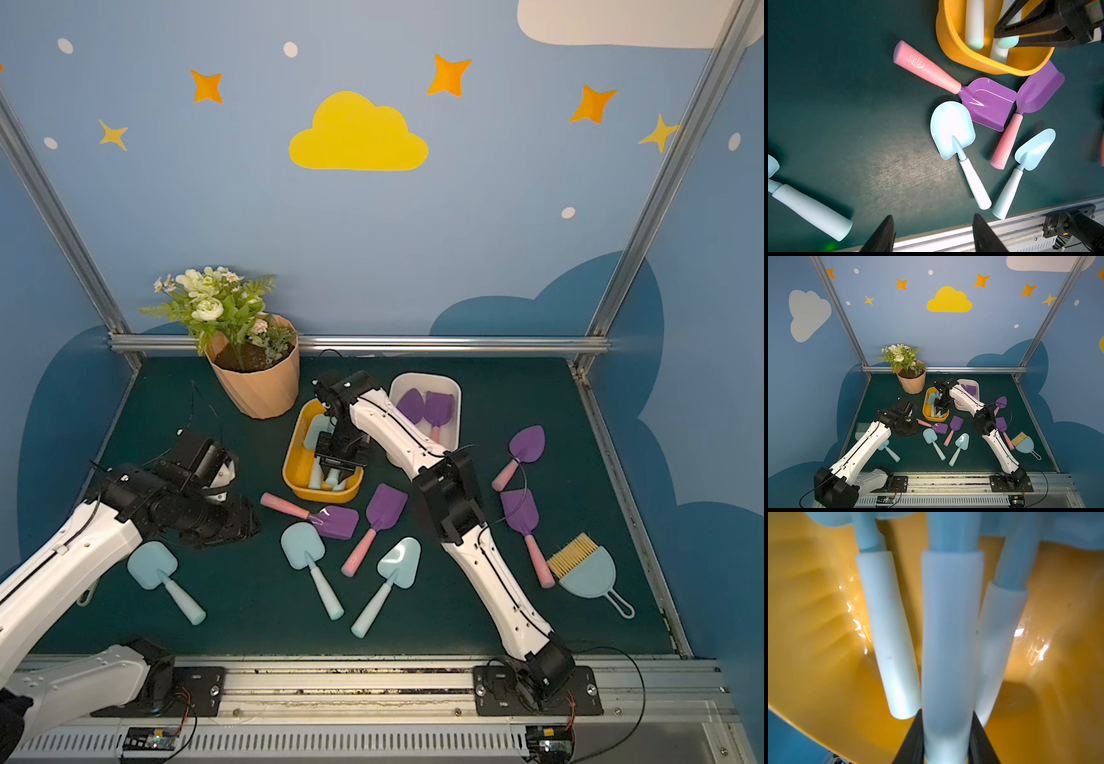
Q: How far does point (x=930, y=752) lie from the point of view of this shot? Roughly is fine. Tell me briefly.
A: Depth: 6 centimetres.
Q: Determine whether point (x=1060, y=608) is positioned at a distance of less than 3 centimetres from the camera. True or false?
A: False
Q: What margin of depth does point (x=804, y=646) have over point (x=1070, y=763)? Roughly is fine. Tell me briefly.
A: Something like 2 centimetres.
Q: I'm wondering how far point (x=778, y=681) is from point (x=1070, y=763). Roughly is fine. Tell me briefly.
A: Approximately 15 centimetres.
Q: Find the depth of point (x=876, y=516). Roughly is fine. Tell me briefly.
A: It's 7 centimetres away.
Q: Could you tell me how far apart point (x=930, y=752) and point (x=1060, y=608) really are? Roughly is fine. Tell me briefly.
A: 8 centimetres
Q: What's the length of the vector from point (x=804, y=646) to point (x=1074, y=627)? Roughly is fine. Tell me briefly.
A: Straight line: 15 centimetres.
